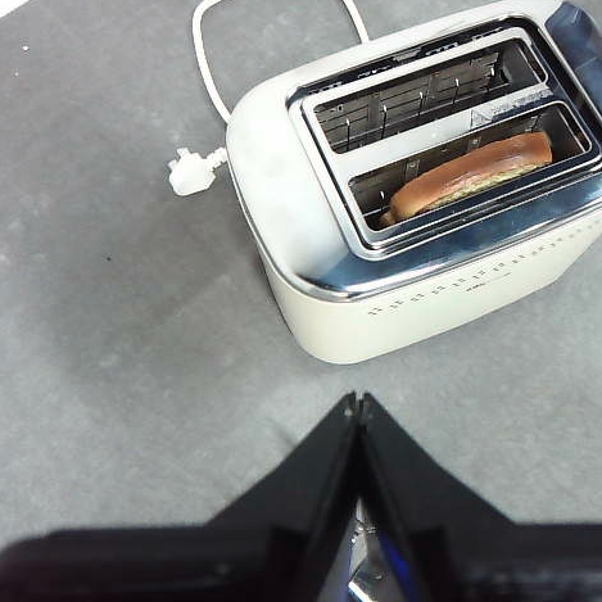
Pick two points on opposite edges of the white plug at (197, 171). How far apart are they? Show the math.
Real size ≈ 3.4 cm
Edges: (197, 153), (197, 191)
Size in the image = 191 - 153 = 38 px
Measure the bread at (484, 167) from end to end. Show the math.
Real size ≈ 10.2 cm
Edges: (390, 204), (548, 143)
Size in the image = √((548 - 390)² + (204 - 143)²) = 169 px
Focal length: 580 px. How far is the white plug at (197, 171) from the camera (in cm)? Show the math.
Distance from the camera = focal length · real size / size in the image = 580 · 3.4 / 38 = 51.9 cm
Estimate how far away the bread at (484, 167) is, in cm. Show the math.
Distance from the camera = focal length · real size / size in the image = 580 · 10.2 / 169 = 35.0 cm
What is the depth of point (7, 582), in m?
0.052
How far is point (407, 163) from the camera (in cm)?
33.9
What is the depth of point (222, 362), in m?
0.478
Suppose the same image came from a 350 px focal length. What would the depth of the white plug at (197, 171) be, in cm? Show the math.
Distance from the camera = focal length · real size / size in the image = 350 · 3.4 / 38 = 31.3 cm
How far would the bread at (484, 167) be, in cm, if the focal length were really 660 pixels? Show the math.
Distance from the camera = focal length · real size / size in the image = 660 · 10.2 / 169 = 39.8 cm
